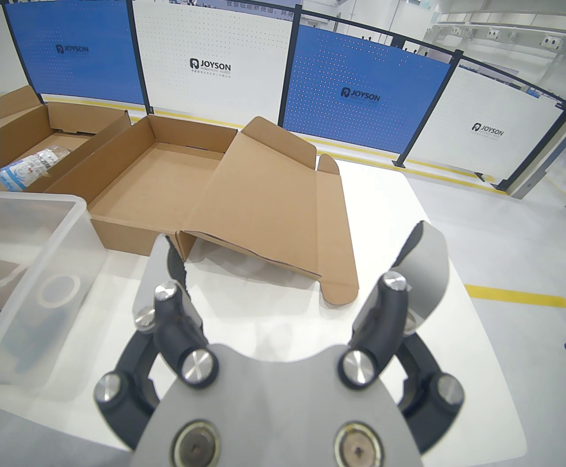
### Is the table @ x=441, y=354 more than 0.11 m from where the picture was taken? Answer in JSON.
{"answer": true}

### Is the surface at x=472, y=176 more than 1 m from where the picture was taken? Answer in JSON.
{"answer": true}

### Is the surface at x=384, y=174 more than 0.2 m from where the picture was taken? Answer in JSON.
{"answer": true}

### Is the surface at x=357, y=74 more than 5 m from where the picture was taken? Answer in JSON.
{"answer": false}

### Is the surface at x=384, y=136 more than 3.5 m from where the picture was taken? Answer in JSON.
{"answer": false}

